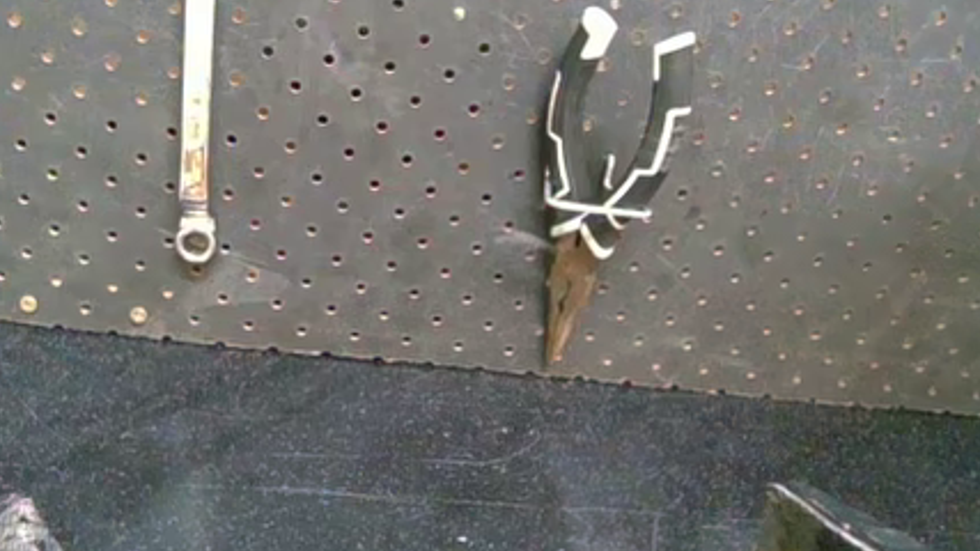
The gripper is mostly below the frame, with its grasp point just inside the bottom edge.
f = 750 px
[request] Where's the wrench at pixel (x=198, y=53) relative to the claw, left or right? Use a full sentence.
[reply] In this image, the wrench at pixel (x=198, y=53) sits on the gripper's left.
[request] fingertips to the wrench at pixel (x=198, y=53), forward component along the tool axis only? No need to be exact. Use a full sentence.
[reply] The approach depth from the fingertips to the wrench at pixel (x=198, y=53) is about 0.24 m.
